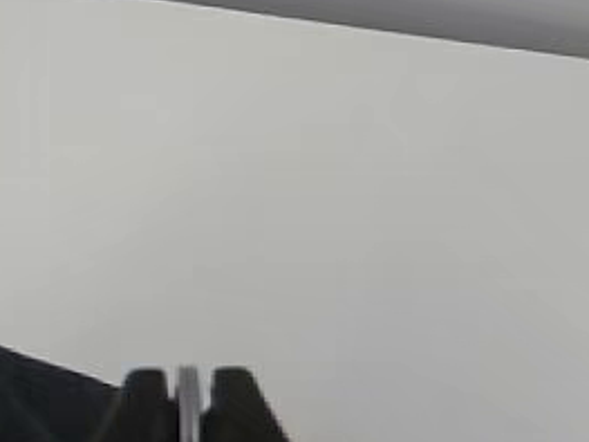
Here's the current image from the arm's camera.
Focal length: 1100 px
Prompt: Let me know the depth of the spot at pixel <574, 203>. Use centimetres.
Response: 40.6 cm

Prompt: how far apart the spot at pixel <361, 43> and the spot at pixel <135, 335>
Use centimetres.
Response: 16.3 cm

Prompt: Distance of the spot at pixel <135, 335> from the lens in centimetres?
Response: 39.7 cm

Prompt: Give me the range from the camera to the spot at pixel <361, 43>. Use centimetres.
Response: 47.0 cm

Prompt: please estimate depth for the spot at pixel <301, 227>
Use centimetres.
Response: 41.7 cm

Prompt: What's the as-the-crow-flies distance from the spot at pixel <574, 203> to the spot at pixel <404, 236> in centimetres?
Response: 6.1 cm

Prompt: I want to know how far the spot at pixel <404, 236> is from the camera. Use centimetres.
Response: 40.8 cm

